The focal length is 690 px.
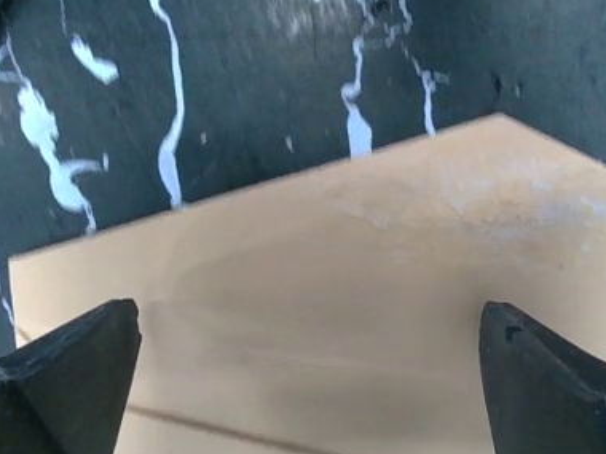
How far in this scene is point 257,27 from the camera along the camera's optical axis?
0.471 feet

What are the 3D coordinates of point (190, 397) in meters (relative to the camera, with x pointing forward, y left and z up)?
(0.171, 0.027, -0.042)

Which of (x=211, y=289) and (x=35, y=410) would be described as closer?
(x=35, y=410)

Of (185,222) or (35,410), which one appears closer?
(35,410)

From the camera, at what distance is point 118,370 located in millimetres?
139

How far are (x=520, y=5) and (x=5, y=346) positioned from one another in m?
0.14

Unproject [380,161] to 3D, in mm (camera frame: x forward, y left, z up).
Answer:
(147, -17, 14)

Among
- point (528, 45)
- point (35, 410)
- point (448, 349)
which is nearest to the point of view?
point (35, 410)

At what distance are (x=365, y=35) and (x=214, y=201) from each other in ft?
0.16

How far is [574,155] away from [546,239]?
0.02 metres

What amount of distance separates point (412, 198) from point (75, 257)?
80 mm

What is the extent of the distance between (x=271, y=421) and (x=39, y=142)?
85 mm

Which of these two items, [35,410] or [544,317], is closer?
[35,410]

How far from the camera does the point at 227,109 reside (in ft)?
0.49

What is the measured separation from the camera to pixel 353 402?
6.46 inches

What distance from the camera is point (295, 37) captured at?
0.14 meters

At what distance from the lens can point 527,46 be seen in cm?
13.6

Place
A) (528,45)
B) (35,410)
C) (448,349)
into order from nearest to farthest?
1. (35,410)
2. (528,45)
3. (448,349)

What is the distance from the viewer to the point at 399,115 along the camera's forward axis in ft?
0.47

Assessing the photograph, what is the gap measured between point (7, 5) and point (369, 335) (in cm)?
10.7

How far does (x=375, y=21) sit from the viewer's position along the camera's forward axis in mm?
139

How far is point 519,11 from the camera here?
134 millimetres

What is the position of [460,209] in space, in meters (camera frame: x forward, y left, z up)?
(0.147, -0.034, 0.004)
